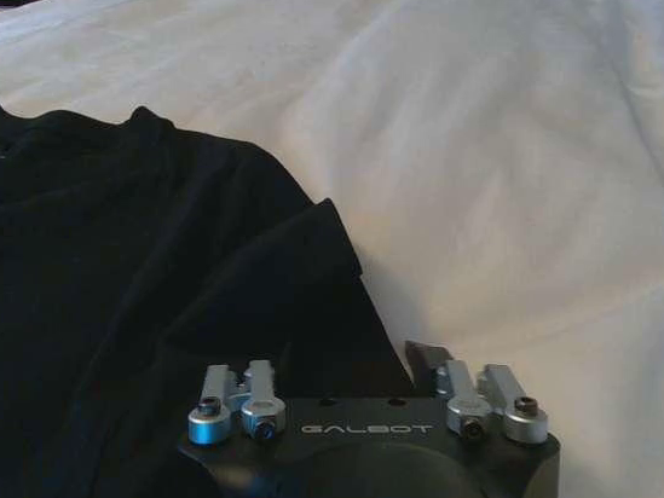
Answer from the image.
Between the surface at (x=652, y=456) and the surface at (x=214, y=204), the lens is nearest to the surface at (x=652, y=456).
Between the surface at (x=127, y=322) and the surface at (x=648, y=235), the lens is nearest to the surface at (x=127, y=322).
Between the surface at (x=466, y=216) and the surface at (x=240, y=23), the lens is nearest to the surface at (x=466, y=216).
